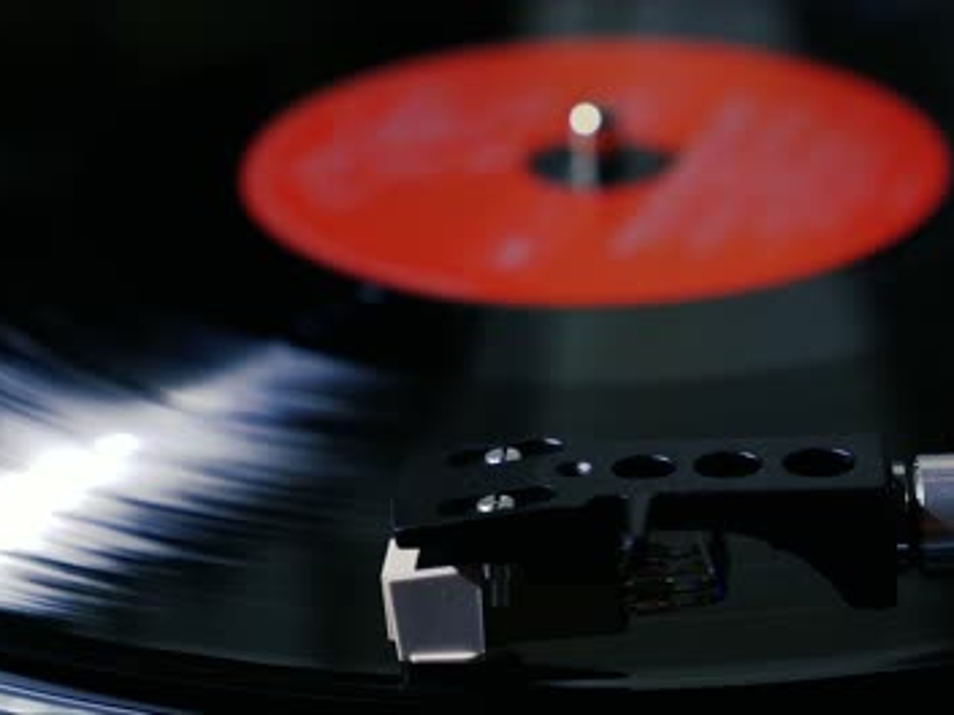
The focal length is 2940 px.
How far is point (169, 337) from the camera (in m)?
0.36
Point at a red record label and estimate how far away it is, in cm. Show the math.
Pixel: (621, 239)
Edge pixels: (242, 180), (947, 163)
Span in pixels = √((947 - 242)² + (180 - 163)²) = 705 px
Real span ≈ 10.0 cm
Depth = focal length × real span / span in pixels = 2940 × 10.0 / 705 = 41.7 cm
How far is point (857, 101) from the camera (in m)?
0.44
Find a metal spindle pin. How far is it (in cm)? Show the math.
Pixel: (589, 144)
Edge pixels: (586, 188), (589, 101)
Span in pixels = √((589 - 586)² + (188 - 101)²) = 87 px
Real span ≈ 1.2 cm
Depth = focal length × real span / span in pixels = 2940 × 1.2 / 87 = 40.6 cm
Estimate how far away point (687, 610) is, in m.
0.30
